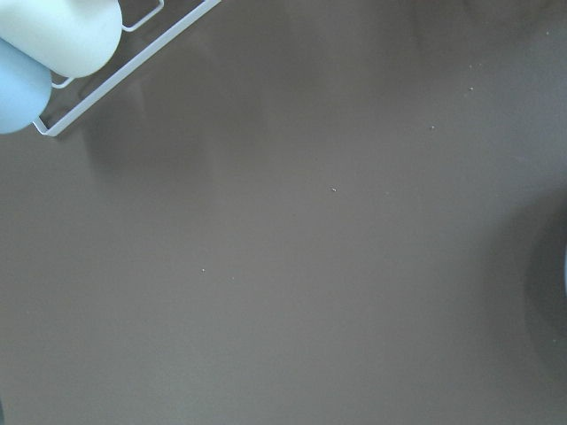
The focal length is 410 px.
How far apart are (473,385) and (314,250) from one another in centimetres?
18.9

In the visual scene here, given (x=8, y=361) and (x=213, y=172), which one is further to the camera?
(x=8, y=361)

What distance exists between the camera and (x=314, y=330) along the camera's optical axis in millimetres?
387

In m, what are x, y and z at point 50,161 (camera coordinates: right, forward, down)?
(-0.229, 0.404, -0.052)

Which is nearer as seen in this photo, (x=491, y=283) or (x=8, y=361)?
(x=491, y=283)

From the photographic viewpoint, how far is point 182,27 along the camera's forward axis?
380mm

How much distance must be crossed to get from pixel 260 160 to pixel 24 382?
13.15 inches

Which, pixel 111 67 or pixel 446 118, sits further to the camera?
pixel 111 67

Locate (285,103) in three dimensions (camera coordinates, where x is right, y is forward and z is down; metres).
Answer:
(0.002, 0.376, -0.102)

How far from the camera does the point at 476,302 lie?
369 millimetres

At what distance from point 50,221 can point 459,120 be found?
39.7cm

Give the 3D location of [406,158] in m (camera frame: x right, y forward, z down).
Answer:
(0.109, 0.368, -0.051)

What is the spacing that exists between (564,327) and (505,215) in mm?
113

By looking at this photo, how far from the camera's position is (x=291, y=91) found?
0.375m

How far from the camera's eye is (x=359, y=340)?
1.256 ft

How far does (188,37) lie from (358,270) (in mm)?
267

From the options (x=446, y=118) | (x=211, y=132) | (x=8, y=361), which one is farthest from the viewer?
(x=8, y=361)

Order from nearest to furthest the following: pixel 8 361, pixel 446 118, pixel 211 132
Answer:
pixel 446 118
pixel 211 132
pixel 8 361

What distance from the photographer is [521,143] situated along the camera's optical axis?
1.170ft

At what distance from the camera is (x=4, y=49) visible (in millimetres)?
275

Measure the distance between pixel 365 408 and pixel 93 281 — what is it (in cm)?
29.0

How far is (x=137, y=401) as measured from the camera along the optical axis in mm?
410

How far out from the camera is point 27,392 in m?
0.423
